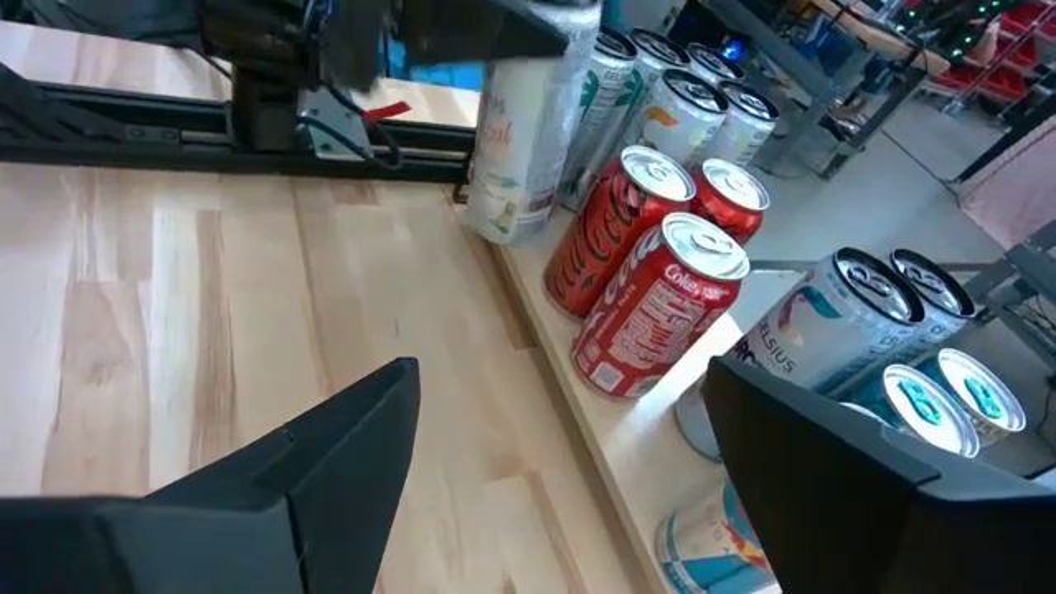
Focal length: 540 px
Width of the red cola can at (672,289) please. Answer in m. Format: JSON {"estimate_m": 0.06}
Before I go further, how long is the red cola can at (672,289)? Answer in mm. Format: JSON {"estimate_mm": 130}
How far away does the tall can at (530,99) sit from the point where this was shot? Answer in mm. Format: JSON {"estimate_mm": 289}
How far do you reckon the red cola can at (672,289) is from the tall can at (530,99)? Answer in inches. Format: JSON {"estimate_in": 5}
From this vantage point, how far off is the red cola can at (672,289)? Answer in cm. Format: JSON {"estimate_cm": 30}
